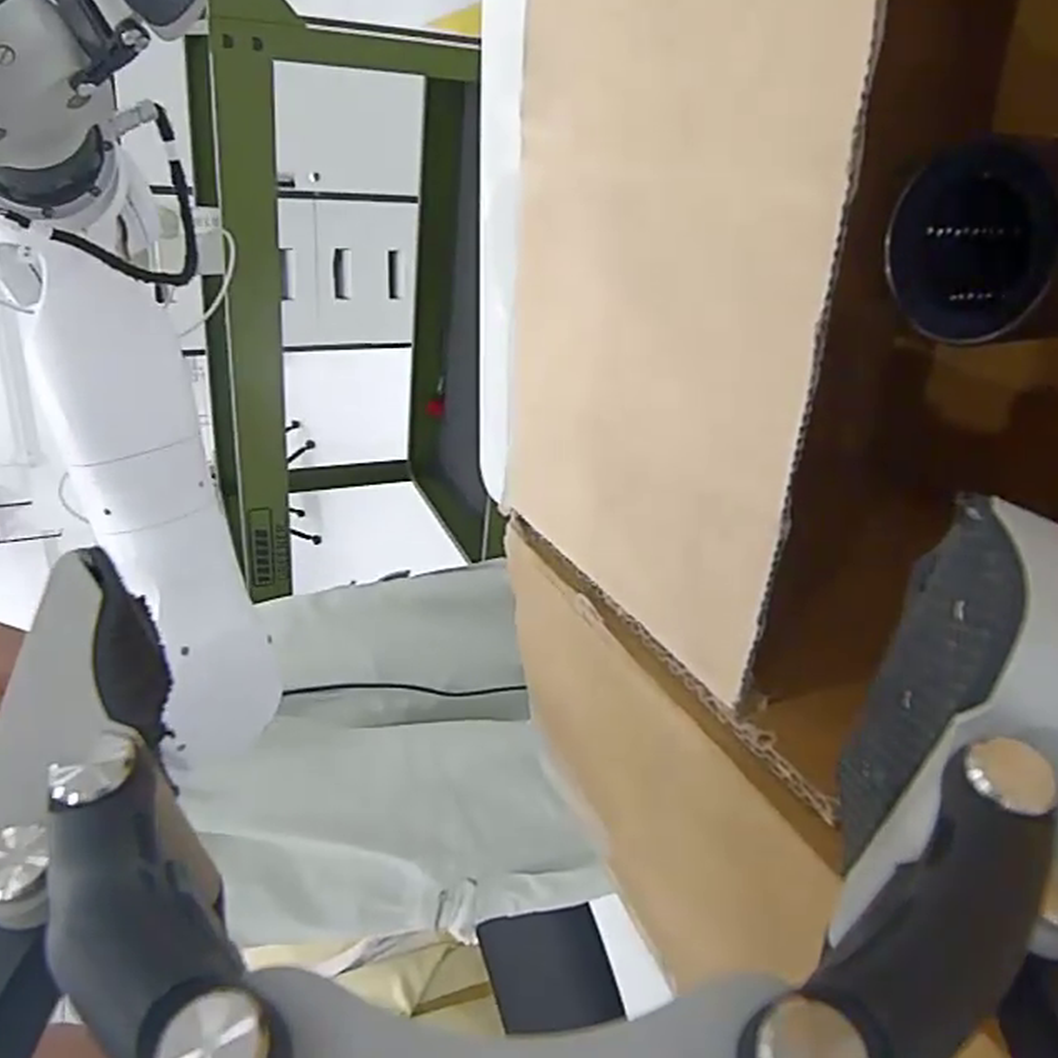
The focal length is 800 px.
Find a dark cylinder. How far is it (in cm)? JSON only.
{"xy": [1012, 239], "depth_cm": 19.8}
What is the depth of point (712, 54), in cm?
14.9
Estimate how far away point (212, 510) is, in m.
0.52
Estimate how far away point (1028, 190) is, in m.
0.18
